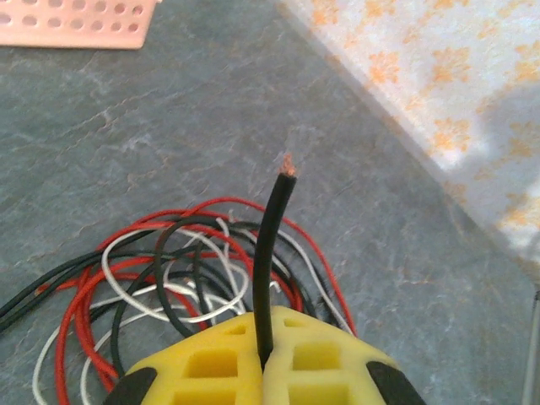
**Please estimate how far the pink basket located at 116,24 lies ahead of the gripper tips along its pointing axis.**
222 millimeters.

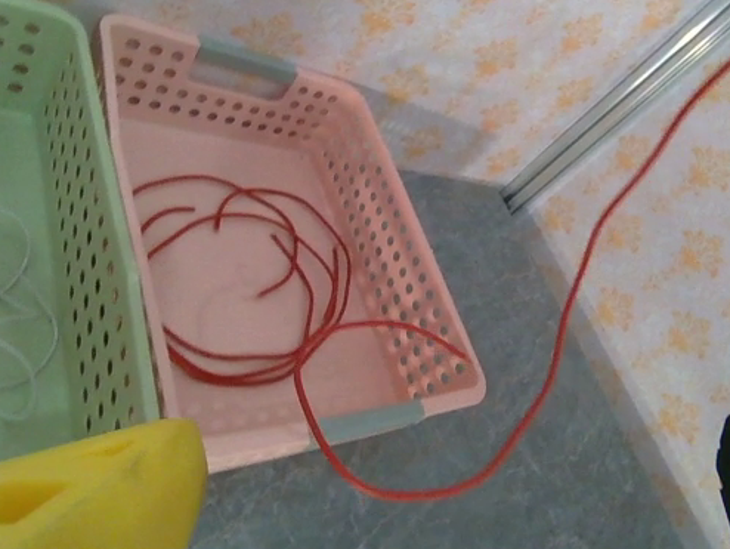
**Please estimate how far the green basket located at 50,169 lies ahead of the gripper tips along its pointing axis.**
261 millimeters.

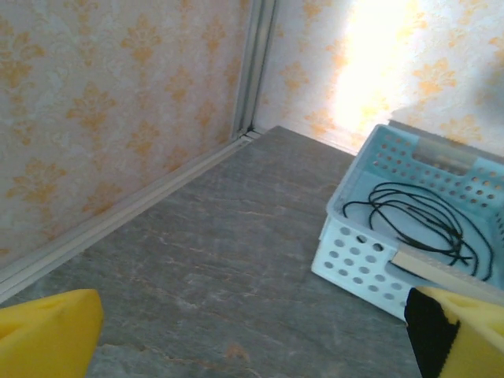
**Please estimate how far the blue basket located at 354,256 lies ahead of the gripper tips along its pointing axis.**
152 millimeters.

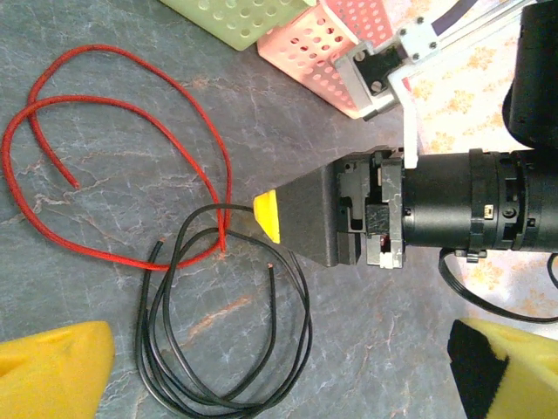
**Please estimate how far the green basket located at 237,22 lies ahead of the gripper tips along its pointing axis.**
255 millimeters.

